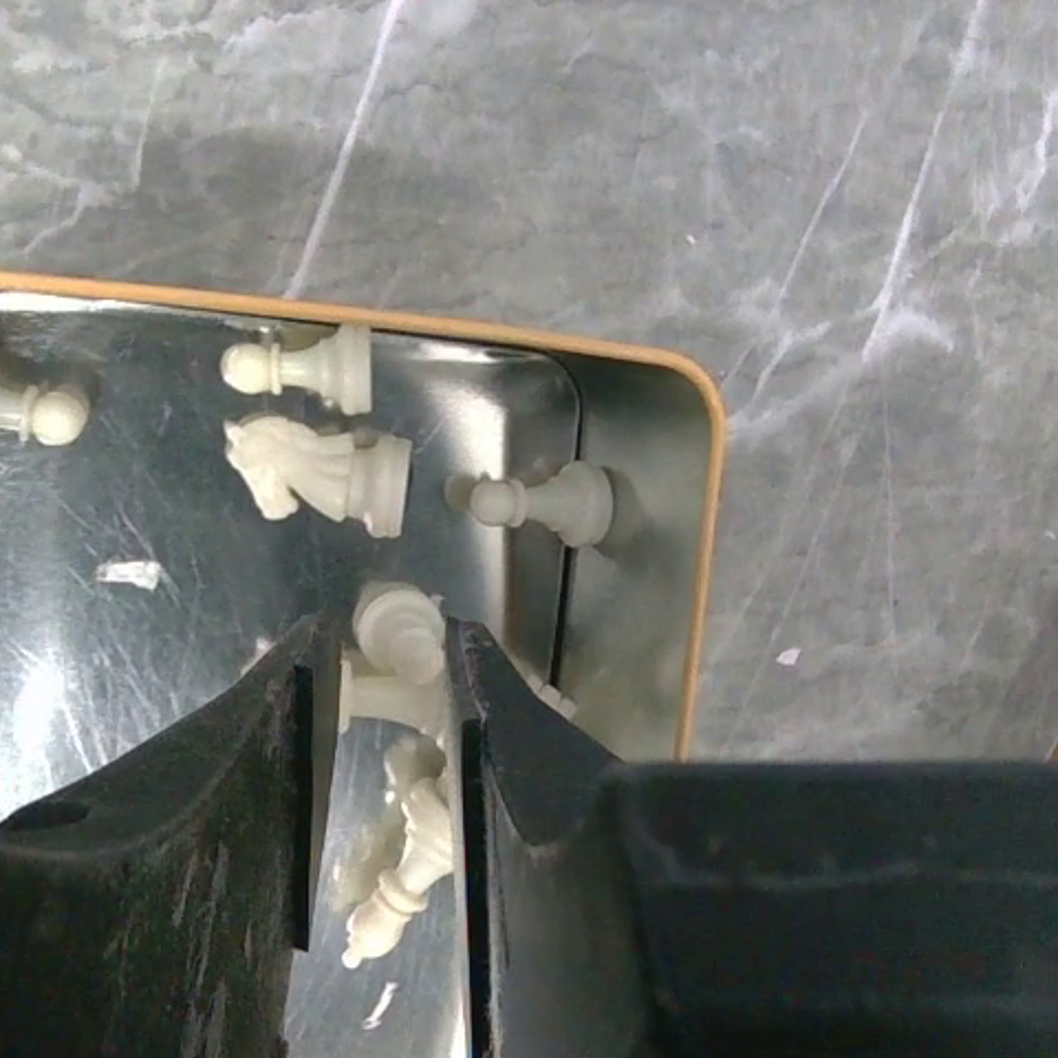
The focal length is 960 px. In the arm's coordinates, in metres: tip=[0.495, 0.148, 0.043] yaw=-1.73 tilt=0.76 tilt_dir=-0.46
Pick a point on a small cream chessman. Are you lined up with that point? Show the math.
Small cream chessman: at (296, 463)
Going straight down, the gripper lands at: (356, 605)
Offset right in the picture ≈ -0.011 m
Offset up in the picture ≈ 0.027 m
Picture right, in the arm's axes = (cos(yaw), sin(yaw)) = (cos(-1.73), sin(-1.73)) = (-0.159, -0.987)
Picture up, in the arm's axes = (-sin(yaw), cos(yaw)) = (0.987, -0.159)
Move = offset right × picture right + offset up × picture up = -0.011 × (-0.159, -0.987) + 0.027 × (0.987, -0.159) = (0.028, 0.007) m
Target = tip + move = (0.495, 0.148) + (0.028, 0.007) = (0.523, 0.155) m
Distance to move = √(0.028² + 0.007²) = 0.029 m
Lined up (within 0.02 m)? 0.029 ≥ 0.02, so no
